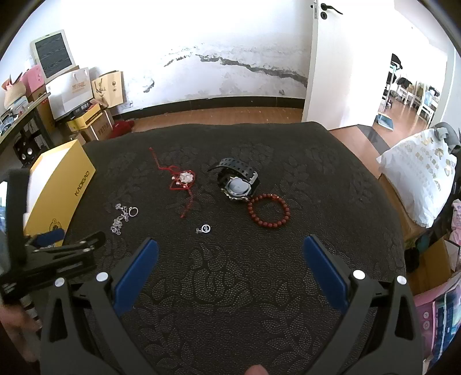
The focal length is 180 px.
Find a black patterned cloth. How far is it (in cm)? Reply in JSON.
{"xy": [231, 298], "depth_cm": 19.4}
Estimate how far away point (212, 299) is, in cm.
19.4
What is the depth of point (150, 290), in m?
0.198
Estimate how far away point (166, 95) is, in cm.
140.4
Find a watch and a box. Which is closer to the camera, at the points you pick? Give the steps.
Watch: at (242, 176), depth ≈ 25.2 cm
Box: at (88, 117), depth ≈ 98.9 cm
Depths: 25.2 < 98.9
Closer to the camera: watch
